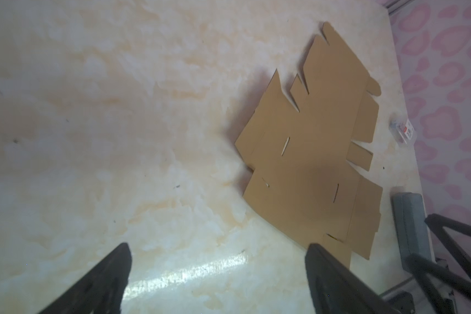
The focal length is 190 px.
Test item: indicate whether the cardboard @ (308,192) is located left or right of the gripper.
right
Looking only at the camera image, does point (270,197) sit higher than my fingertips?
yes
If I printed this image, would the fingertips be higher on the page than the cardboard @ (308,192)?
no
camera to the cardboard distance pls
0.335 m
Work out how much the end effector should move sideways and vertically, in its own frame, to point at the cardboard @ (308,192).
0.167 m right; 0.130 m down
